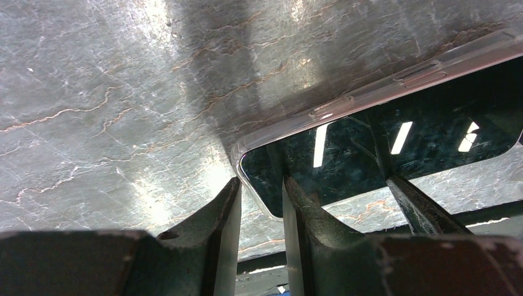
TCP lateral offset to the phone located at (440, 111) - 8.7 centimetres right
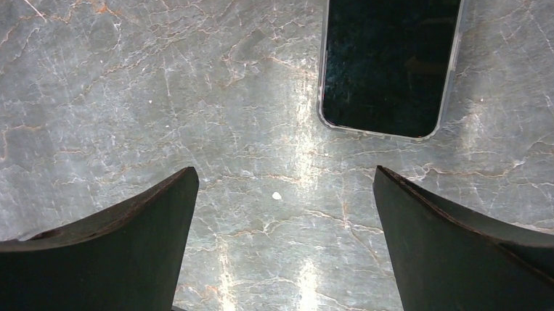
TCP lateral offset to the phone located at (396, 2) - 6.1 centimetres right
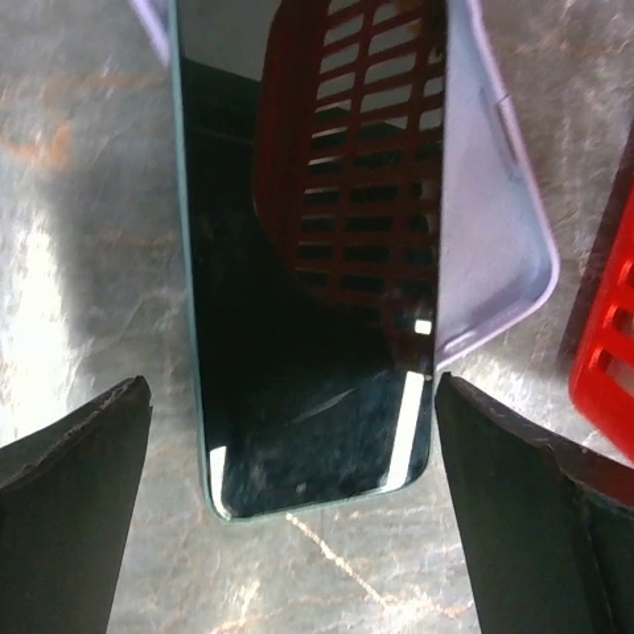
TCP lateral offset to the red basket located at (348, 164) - 1.4 centimetres right
